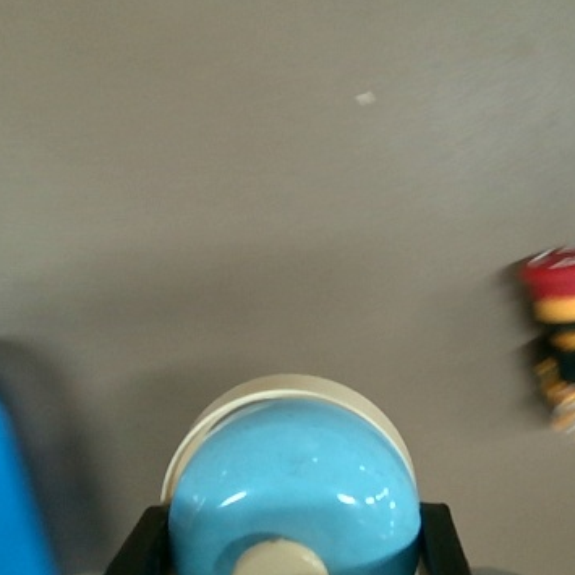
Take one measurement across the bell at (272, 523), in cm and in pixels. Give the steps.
True size ≈ 5.6 cm
Opposite edges: (172, 544), (419, 493)
Size in the image = √((419 - 172)² + (544 - 493)²) = 252 px
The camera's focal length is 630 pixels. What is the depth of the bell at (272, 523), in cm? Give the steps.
Distance from the camera = focal length × true size / size in the image = 630 × 5.6 / 252 = 14.0 cm
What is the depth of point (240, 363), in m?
0.28
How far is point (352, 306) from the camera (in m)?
0.28
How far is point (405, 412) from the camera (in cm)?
28.8
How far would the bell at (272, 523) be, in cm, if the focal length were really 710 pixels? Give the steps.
Distance from the camera = focal length × true size / size in the image = 710 × 5.6 / 252 = 15.8 cm
